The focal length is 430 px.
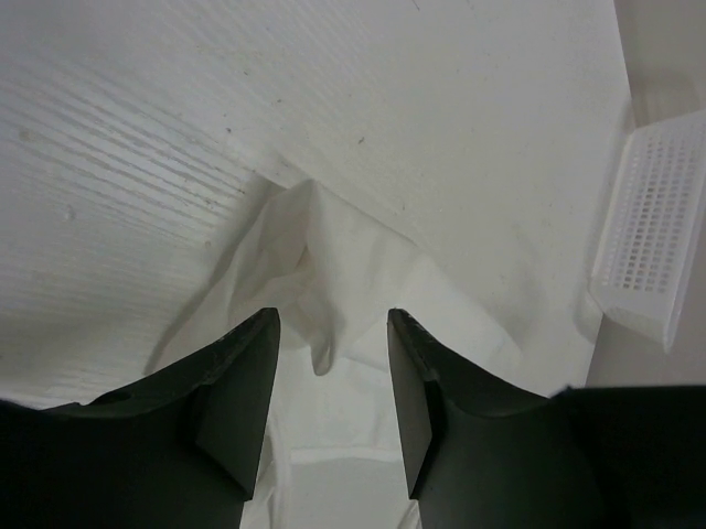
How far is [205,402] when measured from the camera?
78mm

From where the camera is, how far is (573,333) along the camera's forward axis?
61.6 centimetres

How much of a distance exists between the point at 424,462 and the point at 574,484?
5.4cm

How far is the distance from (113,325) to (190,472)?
9.6 cm

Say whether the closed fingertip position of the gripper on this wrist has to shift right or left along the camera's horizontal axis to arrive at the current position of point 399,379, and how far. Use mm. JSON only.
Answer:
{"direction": "right", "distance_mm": 20}

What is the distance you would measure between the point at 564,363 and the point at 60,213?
64.0 cm

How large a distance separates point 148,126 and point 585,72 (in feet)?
1.595

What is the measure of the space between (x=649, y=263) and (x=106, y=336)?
652mm

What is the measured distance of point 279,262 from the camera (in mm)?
194

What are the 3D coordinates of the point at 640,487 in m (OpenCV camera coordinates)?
(0.021, 0.015, 0.030)

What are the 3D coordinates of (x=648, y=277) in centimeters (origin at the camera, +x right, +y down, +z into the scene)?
(40.6, 0.9, 56.9)

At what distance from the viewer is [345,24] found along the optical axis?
0.203 metres

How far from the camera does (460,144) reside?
0.299 metres

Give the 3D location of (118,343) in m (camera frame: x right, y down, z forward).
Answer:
(-0.080, 0.026, 0.152)

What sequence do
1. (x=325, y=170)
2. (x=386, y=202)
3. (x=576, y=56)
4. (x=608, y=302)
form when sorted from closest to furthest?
(x=325, y=170) < (x=386, y=202) < (x=576, y=56) < (x=608, y=302)

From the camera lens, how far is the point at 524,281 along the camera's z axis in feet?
1.428

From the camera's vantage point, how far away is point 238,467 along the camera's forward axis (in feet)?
0.335

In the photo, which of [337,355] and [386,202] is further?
[386,202]

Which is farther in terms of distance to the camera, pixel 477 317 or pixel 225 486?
pixel 477 317

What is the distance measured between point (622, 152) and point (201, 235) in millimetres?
697

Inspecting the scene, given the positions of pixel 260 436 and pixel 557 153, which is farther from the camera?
pixel 557 153

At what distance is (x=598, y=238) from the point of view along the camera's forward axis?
0.630m

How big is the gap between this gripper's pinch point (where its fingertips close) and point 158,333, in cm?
6.7

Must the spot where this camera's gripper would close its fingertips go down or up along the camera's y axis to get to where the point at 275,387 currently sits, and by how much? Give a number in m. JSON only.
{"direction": "down", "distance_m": 0.040}

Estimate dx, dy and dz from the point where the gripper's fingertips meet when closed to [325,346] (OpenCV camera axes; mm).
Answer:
(-5, 22, 72)

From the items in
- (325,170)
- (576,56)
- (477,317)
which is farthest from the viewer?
(576,56)

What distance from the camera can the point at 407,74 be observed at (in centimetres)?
24.3
